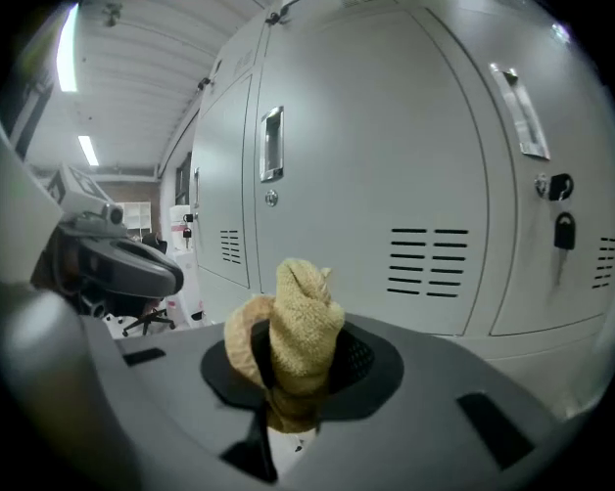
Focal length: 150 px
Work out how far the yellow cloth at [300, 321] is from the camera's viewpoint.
6.8 centimetres
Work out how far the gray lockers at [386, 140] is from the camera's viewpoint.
10.6 centimetres
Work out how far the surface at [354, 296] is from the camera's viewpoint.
14.5 centimetres
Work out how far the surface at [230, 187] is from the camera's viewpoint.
23.4 centimetres
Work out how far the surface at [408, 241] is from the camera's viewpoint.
11.1 centimetres
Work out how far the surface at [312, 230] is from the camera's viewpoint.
16.0 centimetres
